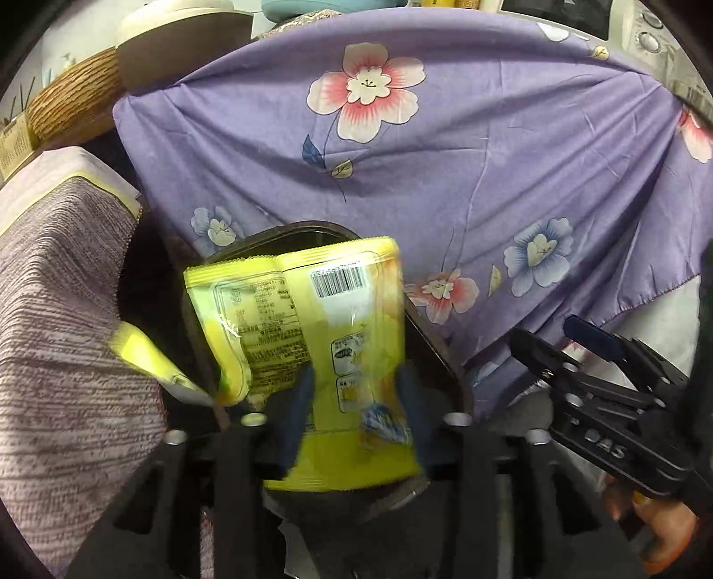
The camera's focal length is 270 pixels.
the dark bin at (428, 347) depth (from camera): 252 millimetres
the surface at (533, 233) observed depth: 341 millimetres
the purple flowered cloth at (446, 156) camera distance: 320 millimetres
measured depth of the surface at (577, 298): 296 millimetres
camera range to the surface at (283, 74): 288 millimetres
